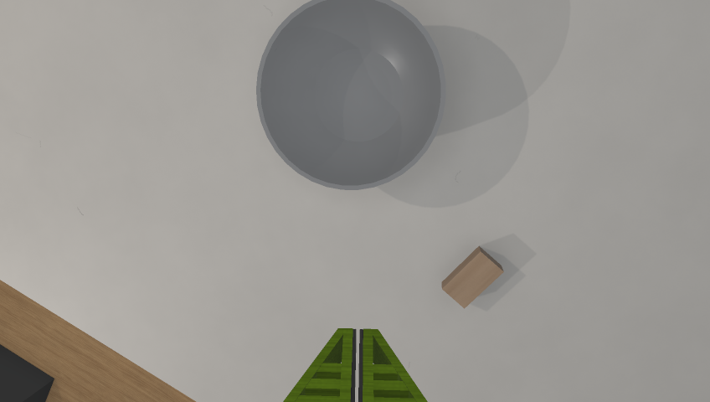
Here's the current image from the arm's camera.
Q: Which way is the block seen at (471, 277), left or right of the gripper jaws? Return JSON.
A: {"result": "right"}
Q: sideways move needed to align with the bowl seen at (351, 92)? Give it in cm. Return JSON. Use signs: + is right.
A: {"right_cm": -0.9}
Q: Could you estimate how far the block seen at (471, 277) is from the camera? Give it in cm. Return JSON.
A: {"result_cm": 31.7}
